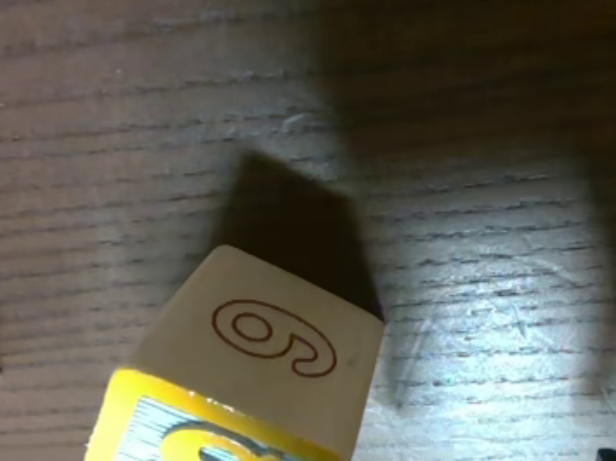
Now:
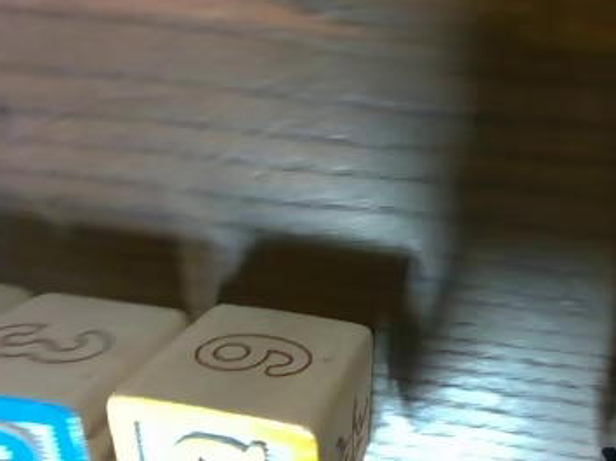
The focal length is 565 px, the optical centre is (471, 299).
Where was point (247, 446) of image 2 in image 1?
moved
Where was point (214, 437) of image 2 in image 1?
moved
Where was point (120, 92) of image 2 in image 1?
out of view
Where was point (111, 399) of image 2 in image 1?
moved
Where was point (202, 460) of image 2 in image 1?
moved
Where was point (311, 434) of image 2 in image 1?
moved
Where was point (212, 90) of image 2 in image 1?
out of view
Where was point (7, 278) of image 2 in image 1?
out of view
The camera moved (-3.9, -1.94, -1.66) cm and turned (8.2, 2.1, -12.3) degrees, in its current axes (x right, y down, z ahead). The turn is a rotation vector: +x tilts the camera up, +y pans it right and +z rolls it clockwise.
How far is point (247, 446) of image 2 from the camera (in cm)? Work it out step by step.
Match in image 1: it moved, so can't triangulate
Depth ≈ 7.8 cm
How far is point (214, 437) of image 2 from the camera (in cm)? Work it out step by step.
Match in image 1: it moved, so can't triangulate
Depth ≈ 7.8 cm
